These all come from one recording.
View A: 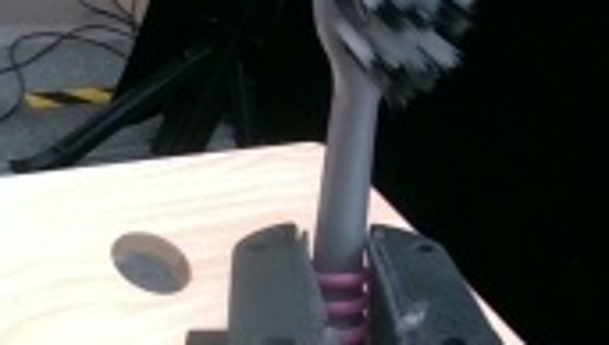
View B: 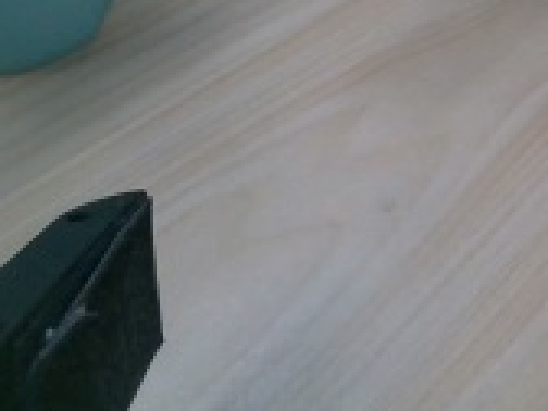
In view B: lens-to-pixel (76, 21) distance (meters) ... 0.19
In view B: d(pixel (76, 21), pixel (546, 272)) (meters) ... 0.14
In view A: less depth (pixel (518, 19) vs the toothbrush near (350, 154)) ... toothbrush near (350, 154)
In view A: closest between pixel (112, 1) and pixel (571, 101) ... pixel (571, 101)
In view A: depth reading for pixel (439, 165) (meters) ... 1.33
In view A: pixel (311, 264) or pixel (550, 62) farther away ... pixel (550, 62)
